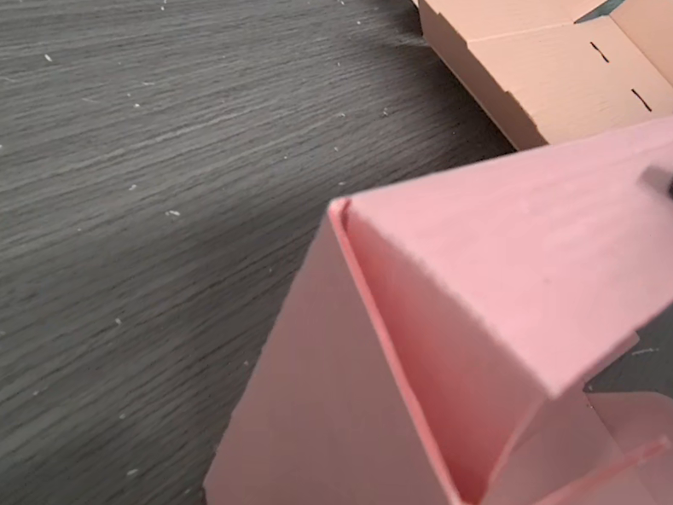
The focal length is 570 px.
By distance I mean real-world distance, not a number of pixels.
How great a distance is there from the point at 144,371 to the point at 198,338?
1.8cm

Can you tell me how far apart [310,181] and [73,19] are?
0.342 ft

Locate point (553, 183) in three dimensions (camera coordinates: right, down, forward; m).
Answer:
(0.039, -0.012, 0.101)

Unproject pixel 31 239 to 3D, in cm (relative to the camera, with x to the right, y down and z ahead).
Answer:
(-8.6, -0.4, 17.0)

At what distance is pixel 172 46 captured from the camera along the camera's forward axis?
23.3 centimetres

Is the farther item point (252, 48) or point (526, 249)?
point (252, 48)

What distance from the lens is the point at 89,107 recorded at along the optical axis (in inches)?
7.90

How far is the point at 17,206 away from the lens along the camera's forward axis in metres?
0.17

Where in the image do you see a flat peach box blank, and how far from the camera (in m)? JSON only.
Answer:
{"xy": [507, 38], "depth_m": 0.350}

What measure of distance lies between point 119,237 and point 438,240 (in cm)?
12.8

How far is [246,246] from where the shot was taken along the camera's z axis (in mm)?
197

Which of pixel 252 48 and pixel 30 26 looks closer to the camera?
pixel 30 26

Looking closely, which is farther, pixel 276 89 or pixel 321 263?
pixel 276 89

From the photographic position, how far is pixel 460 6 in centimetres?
34.7

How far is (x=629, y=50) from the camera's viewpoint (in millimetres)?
415

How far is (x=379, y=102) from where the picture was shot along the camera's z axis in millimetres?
267

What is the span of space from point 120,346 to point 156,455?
1.17 inches

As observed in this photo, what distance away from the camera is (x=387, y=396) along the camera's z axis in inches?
2.91
